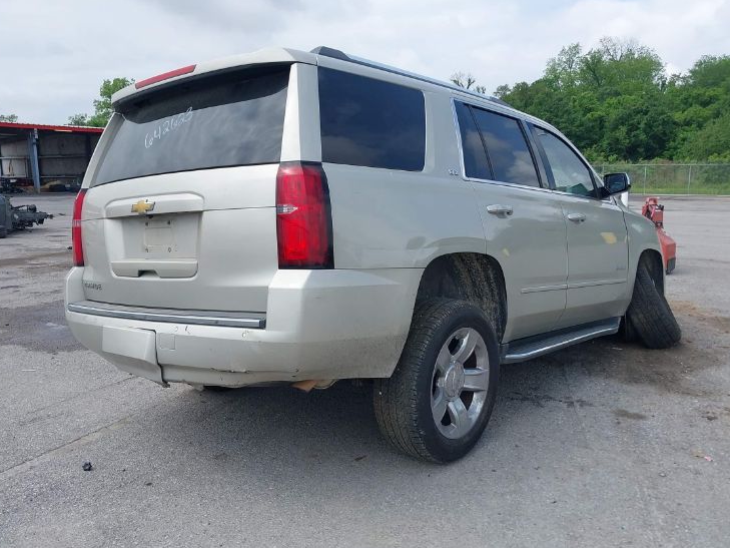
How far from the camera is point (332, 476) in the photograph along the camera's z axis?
123 inches

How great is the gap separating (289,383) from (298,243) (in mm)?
674

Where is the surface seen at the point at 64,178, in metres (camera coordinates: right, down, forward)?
(-22.03, -6.98, 45.95)

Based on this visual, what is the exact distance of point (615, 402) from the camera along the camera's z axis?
4.12 m

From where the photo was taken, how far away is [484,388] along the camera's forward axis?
11.2 ft

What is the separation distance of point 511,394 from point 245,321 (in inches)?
90.3

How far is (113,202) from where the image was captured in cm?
328

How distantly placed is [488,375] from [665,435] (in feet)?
3.54

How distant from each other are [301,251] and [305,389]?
0.71 m

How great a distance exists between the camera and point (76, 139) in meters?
45.7

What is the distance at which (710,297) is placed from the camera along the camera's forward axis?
7675 millimetres

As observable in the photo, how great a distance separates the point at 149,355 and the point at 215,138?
1.05 m

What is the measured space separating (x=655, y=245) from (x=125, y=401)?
4.43 m

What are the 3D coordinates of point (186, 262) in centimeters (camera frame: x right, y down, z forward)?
(-82, -5, 289)

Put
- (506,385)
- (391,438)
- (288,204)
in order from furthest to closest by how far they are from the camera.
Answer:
(506,385)
(391,438)
(288,204)

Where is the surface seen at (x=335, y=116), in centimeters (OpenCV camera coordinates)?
(-13, -72, 288)

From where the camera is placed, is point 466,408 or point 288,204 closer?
point 288,204

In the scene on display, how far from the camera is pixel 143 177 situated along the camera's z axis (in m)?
3.16

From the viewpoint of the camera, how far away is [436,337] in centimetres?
303

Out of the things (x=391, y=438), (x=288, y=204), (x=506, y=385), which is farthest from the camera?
(x=506, y=385)

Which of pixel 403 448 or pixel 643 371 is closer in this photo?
pixel 403 448

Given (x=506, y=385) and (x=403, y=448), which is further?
(x=506, y=385)

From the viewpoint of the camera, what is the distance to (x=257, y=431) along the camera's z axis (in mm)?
3675
